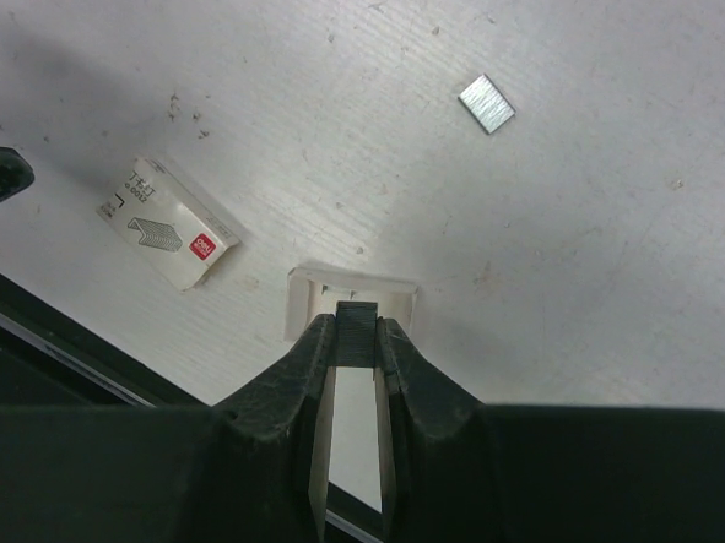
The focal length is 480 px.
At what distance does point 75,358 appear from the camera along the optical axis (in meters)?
0.24

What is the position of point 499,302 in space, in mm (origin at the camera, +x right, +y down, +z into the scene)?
(56, 13, 197)

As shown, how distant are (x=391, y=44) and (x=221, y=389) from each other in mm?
169

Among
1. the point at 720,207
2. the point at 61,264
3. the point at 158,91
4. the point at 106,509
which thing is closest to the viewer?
the point at 106,509

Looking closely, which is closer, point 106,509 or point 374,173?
point 106,509

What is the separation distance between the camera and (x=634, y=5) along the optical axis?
16.3cm

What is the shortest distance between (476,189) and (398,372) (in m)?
0.11

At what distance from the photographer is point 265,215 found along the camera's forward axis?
0.20 meters

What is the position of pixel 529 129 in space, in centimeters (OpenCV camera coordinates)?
(6.2, -5.3, 17.9)

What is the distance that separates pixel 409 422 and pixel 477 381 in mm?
148

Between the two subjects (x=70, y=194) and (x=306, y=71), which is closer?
(x=306, y=71)

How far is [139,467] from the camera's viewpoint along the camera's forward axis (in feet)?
0.10

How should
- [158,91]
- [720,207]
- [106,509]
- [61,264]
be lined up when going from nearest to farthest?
[106,509], [720,207], [158,91], [61,264]

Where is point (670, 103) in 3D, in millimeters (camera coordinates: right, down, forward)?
(110, -60, 169)

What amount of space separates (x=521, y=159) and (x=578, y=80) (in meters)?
0.03

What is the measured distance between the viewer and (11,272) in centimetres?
23.4

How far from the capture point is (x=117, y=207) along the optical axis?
0.20 meters

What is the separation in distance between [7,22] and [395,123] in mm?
171

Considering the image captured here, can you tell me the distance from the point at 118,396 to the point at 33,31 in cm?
17.1

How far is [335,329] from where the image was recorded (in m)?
0.13

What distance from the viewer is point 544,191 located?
0.18 meters

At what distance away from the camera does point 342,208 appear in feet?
0.65
